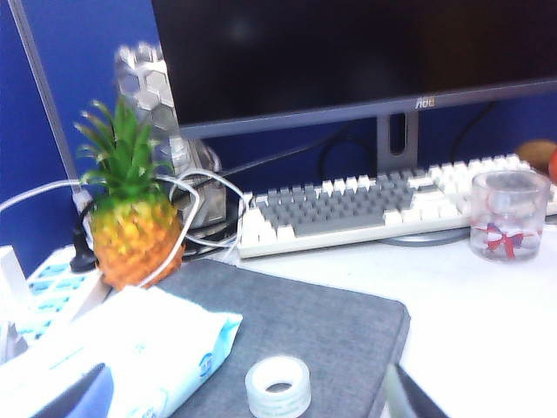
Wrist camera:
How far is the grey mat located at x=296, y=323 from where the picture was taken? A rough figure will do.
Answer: 0.36 m
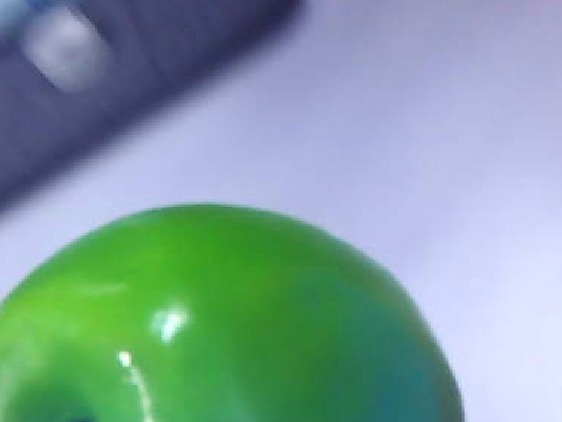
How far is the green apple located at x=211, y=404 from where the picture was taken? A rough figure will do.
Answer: 0.07 m
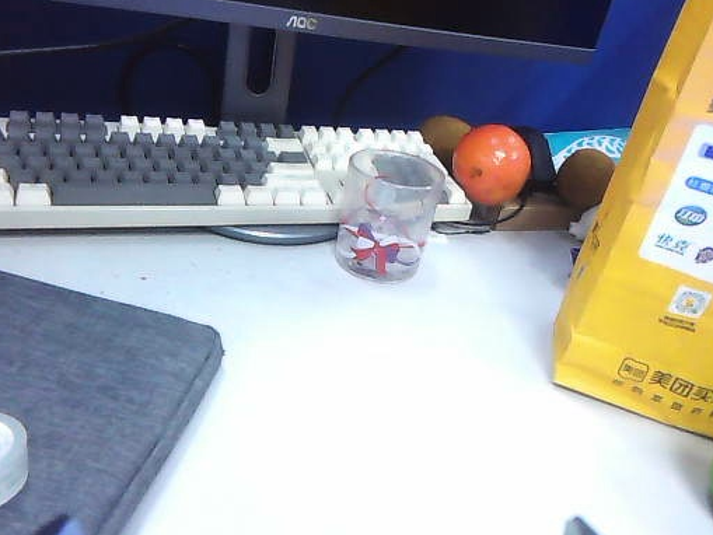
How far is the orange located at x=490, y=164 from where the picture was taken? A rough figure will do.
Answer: 0.61 m
